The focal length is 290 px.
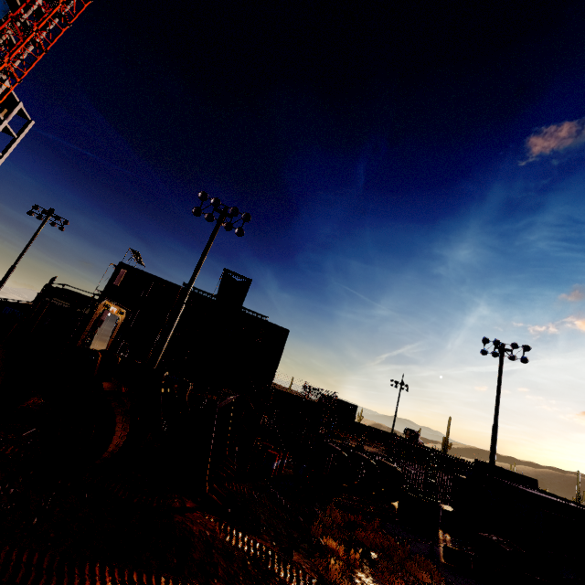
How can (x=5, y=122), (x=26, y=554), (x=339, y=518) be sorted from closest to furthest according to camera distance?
(x=26, y=554) < (x=339, y=518) < (x=5, y=122)

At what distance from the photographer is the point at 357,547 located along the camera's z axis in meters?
8.75

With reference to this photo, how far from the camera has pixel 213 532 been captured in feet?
21.0

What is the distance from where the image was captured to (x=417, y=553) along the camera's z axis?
970 cm

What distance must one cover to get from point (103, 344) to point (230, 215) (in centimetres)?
858

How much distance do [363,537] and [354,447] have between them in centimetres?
2912

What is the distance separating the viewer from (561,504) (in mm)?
12195

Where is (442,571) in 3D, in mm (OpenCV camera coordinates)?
(4610, 8562, 8969)

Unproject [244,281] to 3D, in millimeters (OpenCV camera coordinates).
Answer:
(-6557, -1436, 39969)

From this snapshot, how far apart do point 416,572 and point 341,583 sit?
329 cm

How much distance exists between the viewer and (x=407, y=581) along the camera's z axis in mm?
7660

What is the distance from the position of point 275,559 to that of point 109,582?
3342mm

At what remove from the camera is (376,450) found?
4109 cm

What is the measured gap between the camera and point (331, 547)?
25.0 feet

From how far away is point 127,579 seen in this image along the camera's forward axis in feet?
15.3

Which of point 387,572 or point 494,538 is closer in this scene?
point 387,572

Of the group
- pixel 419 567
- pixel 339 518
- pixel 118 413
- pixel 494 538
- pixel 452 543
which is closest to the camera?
pixel 118 413

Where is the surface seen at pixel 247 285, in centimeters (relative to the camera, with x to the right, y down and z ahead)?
(-619, -94, 4003)

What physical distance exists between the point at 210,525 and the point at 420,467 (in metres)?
43.2

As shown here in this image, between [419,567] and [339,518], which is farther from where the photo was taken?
[339,518]

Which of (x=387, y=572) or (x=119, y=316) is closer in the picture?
(x=387, y=572)

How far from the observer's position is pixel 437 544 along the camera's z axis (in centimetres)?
1124

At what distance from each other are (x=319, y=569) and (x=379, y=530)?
523 centimetres
